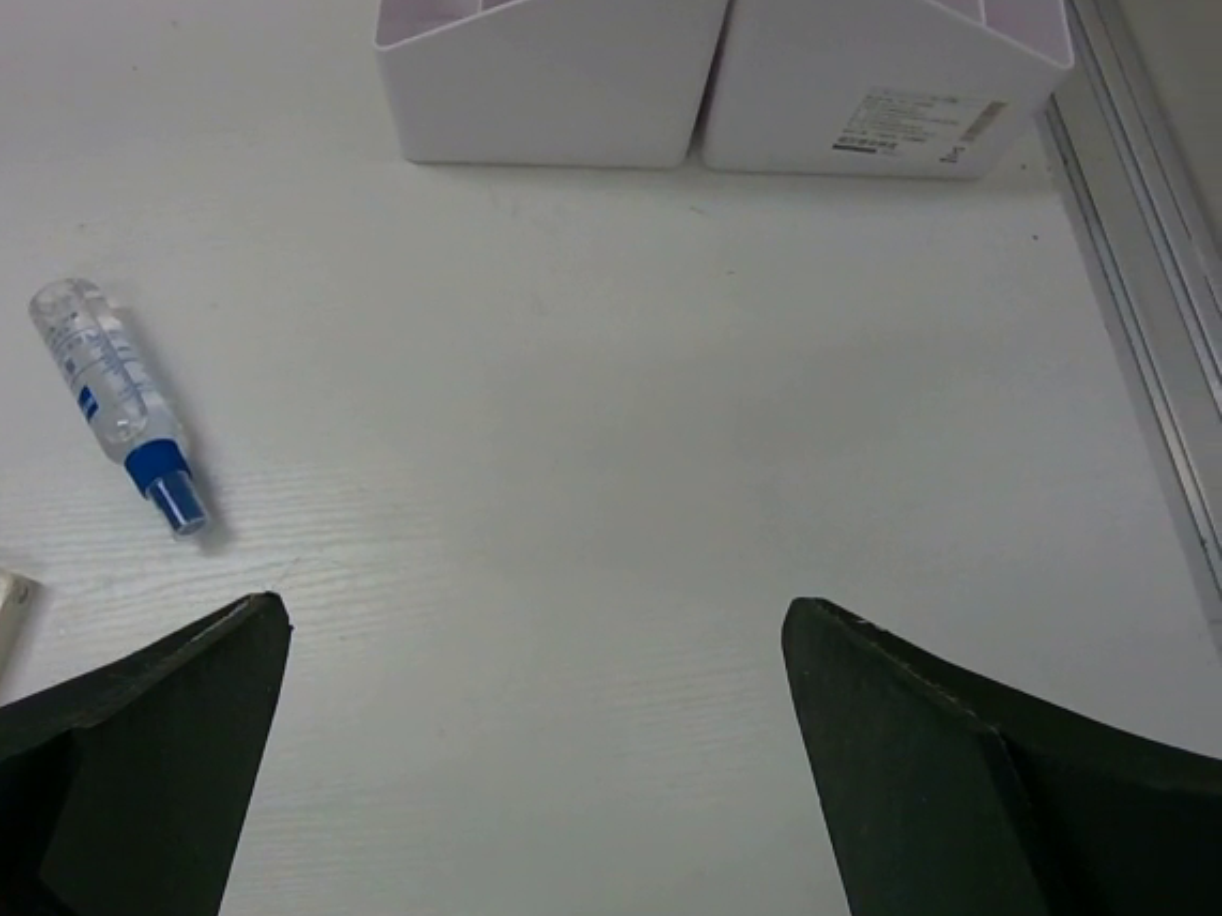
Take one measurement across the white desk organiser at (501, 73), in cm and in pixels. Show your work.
Actual span ~ 13.8 cm
Edges: (384, 77), (707, 77)
Apparent span = 707 - 384 = 323 px
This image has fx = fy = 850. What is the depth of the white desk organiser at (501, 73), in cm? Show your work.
Depth = focal length * actual span / apparent span = 850 * 13.8 / 323 = 36.3 cm
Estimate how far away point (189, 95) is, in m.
0.43
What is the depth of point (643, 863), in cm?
31.7
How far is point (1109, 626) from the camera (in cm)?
34.0
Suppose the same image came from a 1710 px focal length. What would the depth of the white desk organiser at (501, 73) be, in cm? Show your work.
Depth = focal length * actual span / apparent span = 1710 * 13.8 / 323 = 73.1 cm
